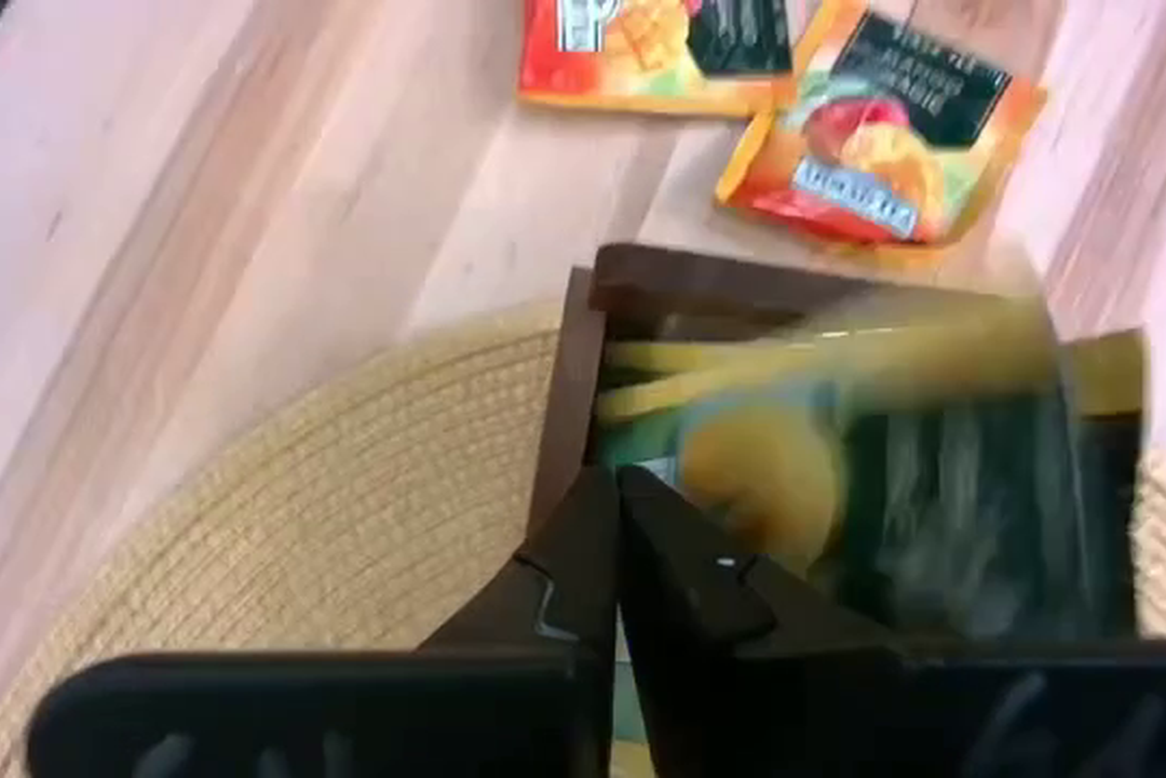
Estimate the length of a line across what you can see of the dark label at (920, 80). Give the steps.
Real span ≈ 4.3 cm
Opposite edges: (850, 38), (985, 119)
Apparent span = √((985 - 850)² + (119 - 38)²) = 157 px
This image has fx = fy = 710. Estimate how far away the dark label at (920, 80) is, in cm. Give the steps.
Depth = focal length · real span / apparent span = 710 · 4.3 / 157 = 19.4 cm
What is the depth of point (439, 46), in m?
0.191
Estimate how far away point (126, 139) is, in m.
0.185
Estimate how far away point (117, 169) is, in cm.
18.3
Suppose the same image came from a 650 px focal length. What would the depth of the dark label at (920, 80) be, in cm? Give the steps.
Depth = focal length · real span / apparent span = 650 · 4.3 / 157 = 17.8 cm
